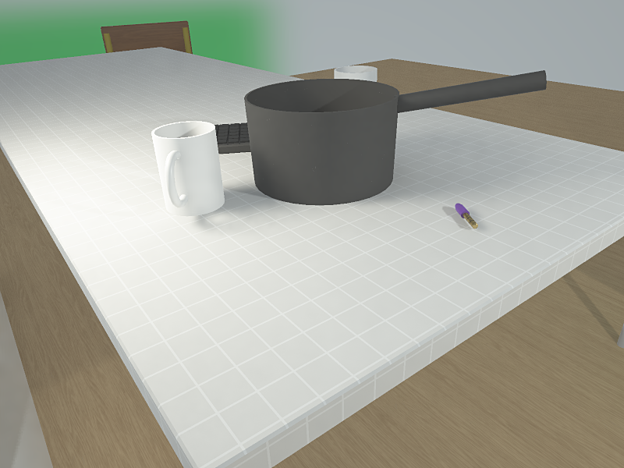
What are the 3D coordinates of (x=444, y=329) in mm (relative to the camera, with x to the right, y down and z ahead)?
(106, 76, 384)

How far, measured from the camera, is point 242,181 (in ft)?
2.213

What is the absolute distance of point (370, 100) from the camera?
69.3cm

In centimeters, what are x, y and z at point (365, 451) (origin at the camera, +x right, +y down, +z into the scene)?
(13.1, 53.4, 118.5)

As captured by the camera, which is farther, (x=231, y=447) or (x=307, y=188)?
(x=307, y=188)

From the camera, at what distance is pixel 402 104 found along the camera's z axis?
59.7cm

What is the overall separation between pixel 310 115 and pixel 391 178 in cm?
15.8

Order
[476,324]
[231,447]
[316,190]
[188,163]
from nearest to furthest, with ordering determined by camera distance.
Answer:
[231,447] → [476,324] → [188,163] → [316,190]

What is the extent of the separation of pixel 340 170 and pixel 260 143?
0.105 m

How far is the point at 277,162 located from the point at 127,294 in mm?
240

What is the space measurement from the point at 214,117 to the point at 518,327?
3.876ft

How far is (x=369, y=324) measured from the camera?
1.284 feet

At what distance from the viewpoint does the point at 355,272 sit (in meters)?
0.459

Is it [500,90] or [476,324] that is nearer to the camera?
[476,324]

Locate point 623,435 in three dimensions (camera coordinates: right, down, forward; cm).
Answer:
(77.5, 50.1, 119.9)

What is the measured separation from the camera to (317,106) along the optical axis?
729mm

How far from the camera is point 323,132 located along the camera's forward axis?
55.0cm

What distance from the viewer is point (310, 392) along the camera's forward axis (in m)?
0.329

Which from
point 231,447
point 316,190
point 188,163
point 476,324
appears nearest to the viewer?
point 231,447

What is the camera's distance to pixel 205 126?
59.4 cm

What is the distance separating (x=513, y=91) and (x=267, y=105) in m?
0.326

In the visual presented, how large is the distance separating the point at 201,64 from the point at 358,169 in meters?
1.216
